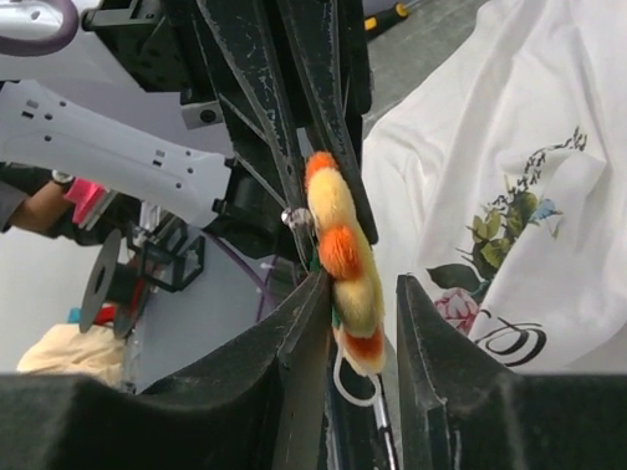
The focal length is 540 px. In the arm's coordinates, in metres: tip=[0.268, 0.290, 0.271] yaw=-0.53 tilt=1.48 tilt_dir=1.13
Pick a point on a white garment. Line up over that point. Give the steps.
White garment: pixel (577, 88)
Spot straight below the gripper: (363, 284)
Gap right in the picture ≈ -0.005 m (measured in the arm's xy plane; from this camera angle, the point appears right of the landing spot)
Gap up in the picture ≈ 0.265 m
Picture right, in the arm's axes = (cos(yaw), sin(yaw)) = (cos(-0.53), sin(-0.53)) = (0.863, -0.506)
Picture up, in the arm's axes = (-sin(yaw), cos(yaw)) = (0.506, 0.863)
Move = gap right × picture right + gap up × picture up = -0.005 × (0.863, -0.506) + 0.265 × (0.506, 0.863) = (0.130, 0.231) m
Target = tip + move = (0.268, 0.290) + (0.130, 0.231) = (0.398, 0.521) m
Length of the move = √(0.130² + 0.231²) = 0.265 m
Lined up before moving (within 0.02 m)? 0.265 ≥ 0.02, so no
